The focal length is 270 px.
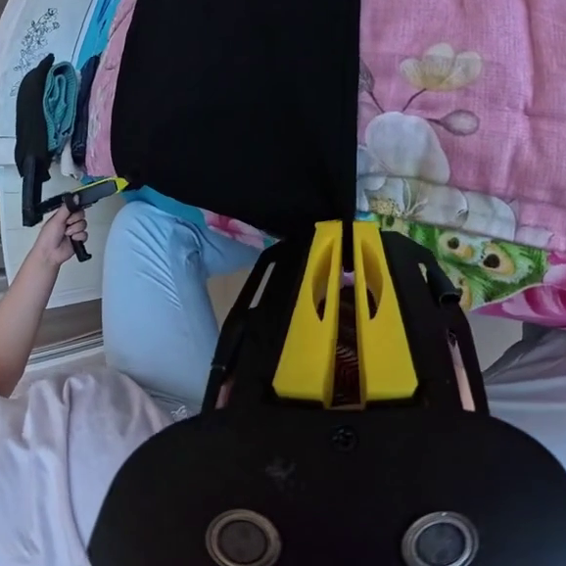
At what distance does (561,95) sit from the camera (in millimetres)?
55

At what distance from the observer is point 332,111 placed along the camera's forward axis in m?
0.134

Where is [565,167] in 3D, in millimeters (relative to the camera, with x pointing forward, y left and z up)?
(68, -121, 44)

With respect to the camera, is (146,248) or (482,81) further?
(146,248)

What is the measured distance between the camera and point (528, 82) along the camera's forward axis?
0.064m

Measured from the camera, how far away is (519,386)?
141 mm

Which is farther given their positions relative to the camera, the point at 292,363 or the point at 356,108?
the point at 356,108

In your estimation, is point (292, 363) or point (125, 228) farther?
point (125, 228)

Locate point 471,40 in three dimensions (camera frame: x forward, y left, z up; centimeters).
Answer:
(7.2, -8.4, 11.1)

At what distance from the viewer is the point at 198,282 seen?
1.472ft

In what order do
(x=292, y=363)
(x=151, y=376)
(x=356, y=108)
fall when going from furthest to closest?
1. (x=151, y=376)
2. (x=356, y=108)
3. (x=292, y=363)

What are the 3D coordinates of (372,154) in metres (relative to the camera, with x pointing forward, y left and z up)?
(0.133, -0.048, 0.070)

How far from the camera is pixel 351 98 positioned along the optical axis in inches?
4.87

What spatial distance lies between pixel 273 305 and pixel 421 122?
4.37 inches

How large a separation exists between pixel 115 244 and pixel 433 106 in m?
0.491

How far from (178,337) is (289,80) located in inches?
14.14

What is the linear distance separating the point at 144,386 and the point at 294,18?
43.4 centimetres

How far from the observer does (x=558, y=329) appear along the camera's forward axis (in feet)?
0.464

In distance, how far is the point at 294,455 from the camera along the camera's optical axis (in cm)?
5.0

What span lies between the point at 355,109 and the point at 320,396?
0.139 metres

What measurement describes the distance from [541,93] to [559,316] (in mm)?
127

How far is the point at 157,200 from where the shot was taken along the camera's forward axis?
428 mm

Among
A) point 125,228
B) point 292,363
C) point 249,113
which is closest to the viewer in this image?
point 292,363
